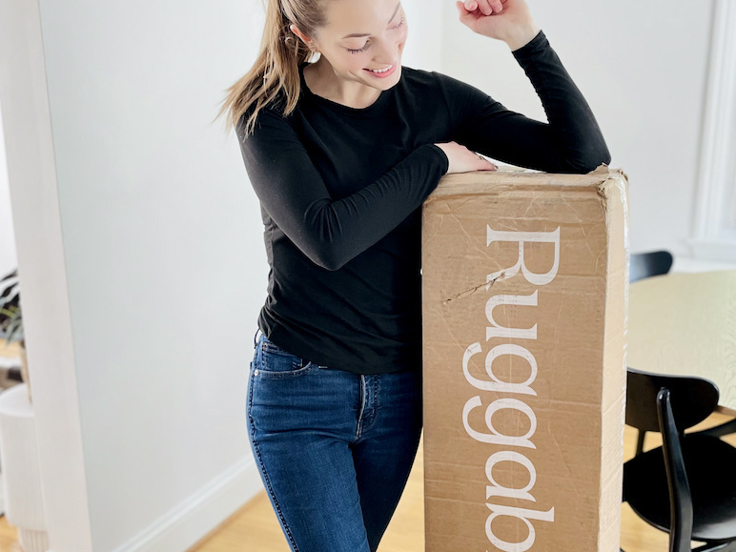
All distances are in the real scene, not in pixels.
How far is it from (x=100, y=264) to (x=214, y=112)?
0.65 metres

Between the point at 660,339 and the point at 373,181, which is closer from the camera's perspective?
the point at 373,181

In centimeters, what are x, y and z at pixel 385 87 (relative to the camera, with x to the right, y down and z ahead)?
(3, -27, 113)

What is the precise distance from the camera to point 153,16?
2.21 meters

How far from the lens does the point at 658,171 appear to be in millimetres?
3975

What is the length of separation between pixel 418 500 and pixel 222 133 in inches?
55.4

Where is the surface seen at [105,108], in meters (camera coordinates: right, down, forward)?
(-0.67, -0.43, 2.08)

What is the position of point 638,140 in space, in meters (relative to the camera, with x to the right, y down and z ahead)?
(1.37, -0.68, 3.98)

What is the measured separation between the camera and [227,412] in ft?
8.89

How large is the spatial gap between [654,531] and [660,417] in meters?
1.14

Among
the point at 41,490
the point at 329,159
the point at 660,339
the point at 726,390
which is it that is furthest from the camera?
the point at 41,490

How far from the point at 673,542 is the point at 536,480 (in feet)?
2.53

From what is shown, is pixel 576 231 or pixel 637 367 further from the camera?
pixel 637 367

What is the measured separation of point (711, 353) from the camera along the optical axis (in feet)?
6.23

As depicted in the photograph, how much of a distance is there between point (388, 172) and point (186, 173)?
143 centimetres

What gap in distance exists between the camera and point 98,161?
6.82 ft

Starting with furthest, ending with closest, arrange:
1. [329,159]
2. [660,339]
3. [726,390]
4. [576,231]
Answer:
[660,339], [726,390], [329,159], [576,231]

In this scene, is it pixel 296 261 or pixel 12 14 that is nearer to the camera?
pixel 296 261

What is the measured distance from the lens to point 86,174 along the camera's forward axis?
204 centimetres

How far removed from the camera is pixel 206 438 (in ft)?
8.57

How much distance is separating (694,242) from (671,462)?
263cm

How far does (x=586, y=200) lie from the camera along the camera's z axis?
3.17 feet

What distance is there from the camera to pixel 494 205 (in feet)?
3.38
